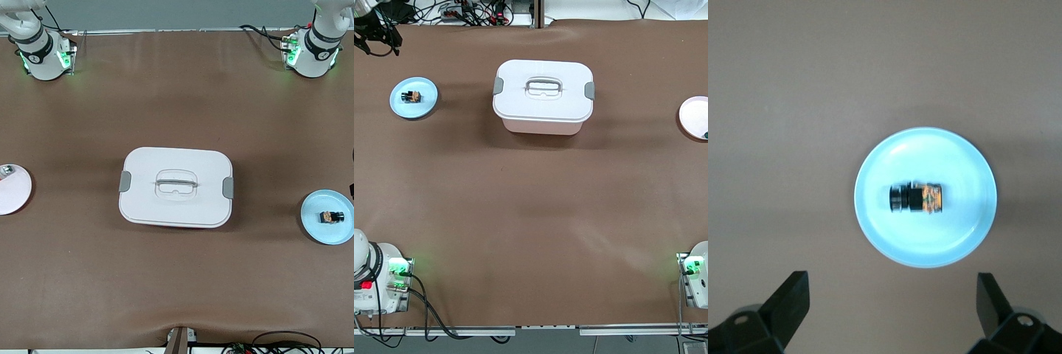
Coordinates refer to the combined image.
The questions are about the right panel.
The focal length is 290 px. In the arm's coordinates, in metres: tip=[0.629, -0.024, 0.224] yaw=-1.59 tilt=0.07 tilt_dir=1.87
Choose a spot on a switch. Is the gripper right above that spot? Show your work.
Switch: at (917, 199)
Going straight down, the gripper lands at: (913, 211)
Error right in the picture ≈ 0.007 m
Error up in the picture ≈ 0.016 m
Picture right, in the arm's axes = (cos(yaw), sin(yaw)) = (cos(-1.59), sin(-1.59)) = (-0.019, -1.000)
Picture up, in the arm's axes = (-sin(yaw), cos(yaw)) = (1.000, -0.019)
Move = error right · picture right + error up · picture up = 0.007 · (-0.019, -1.000) + 0.016 · (1.000, -0.019) = (0.016, -0.007) m
Target = tip + move = (0.629, -0.024) + (0.016, -0.007) = (0.645, -0.031) m
Distance to move = √(0.016² + (-0.007)²) = 0.017 m
Lined up (within 0.02 m)? 0.017 < 0.02, so yes
